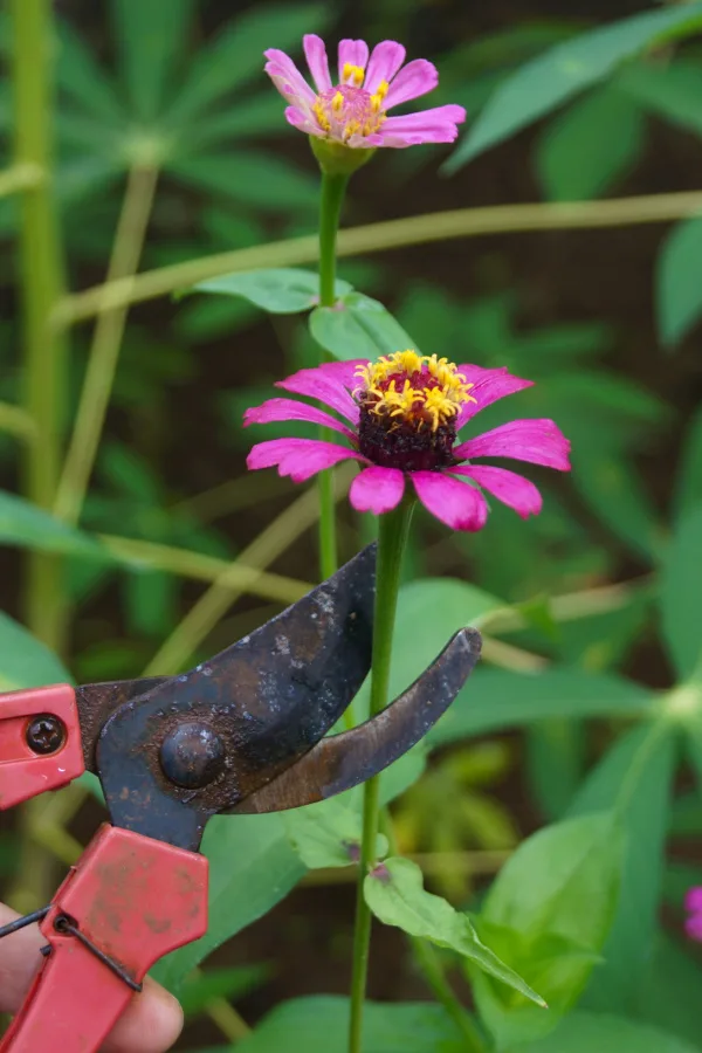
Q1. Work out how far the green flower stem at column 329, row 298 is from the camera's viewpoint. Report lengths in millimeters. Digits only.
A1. 355

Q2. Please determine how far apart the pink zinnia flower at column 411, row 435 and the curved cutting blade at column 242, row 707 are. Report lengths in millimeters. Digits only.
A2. 64

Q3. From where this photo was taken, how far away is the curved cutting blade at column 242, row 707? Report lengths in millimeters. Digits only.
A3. 328

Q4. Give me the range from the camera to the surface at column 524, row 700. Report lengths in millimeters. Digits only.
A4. 479

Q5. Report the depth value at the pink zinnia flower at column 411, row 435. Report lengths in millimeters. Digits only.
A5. 303

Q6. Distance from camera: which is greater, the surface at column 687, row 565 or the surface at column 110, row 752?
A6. surface at column 687, row 565

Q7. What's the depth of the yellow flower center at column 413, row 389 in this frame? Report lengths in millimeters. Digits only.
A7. 312

